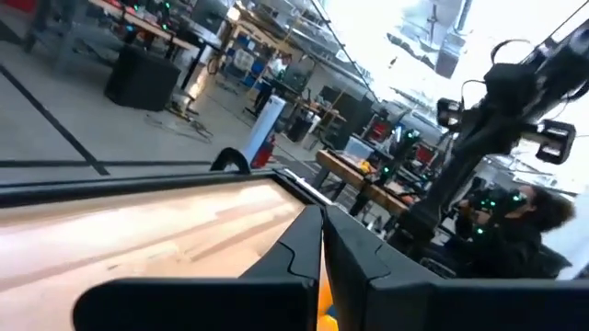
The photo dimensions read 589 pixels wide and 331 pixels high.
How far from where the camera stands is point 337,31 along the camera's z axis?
15.742 ft

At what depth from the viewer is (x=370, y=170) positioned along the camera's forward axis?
6.900 feet

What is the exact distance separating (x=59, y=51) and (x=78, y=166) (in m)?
1.67

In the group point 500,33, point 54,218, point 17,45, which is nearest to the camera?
point 54,218

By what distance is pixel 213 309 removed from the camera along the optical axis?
0.04 metres

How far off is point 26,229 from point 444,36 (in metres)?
4.98

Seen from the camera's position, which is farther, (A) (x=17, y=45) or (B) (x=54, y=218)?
(A) (x=17, y=45)

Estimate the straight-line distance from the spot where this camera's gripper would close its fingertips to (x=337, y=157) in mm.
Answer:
1914

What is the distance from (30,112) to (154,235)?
8.342 feet

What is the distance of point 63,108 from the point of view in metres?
2.47

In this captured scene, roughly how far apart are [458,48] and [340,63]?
5.659 ft

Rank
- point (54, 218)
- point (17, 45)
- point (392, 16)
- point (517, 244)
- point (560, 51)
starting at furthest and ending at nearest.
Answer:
point (392, 16), point (17, 45), point (517, 244), point (560, 51), point (54, 218)

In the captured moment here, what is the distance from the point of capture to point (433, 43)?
4314 mm

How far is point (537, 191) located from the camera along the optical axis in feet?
5.91

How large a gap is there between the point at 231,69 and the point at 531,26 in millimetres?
4261

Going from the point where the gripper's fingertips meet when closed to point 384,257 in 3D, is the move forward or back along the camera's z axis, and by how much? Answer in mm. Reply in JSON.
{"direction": "back", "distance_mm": 43}

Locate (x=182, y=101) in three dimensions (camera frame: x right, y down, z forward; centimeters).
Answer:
(-164.5, -96.6, 431.0)

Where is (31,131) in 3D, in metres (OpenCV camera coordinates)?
(-1.757, -0.241, 1.961)

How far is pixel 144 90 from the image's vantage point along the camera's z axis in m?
3.31

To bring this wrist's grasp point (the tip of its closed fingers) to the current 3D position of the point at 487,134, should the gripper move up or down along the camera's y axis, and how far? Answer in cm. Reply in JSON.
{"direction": "up", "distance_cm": 6.6}

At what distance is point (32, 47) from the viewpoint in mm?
3204

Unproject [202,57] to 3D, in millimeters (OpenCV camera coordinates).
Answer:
(-1394, -1640, 4397)

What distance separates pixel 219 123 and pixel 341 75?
6.997 feet

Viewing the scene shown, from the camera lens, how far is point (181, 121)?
3886 millimetres

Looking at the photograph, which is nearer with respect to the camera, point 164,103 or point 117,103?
point 117,103

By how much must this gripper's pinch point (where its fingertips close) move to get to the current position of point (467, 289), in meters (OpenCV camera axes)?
(0.010, -0.005, -0.075)

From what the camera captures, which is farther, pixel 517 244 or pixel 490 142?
pixel 517 244
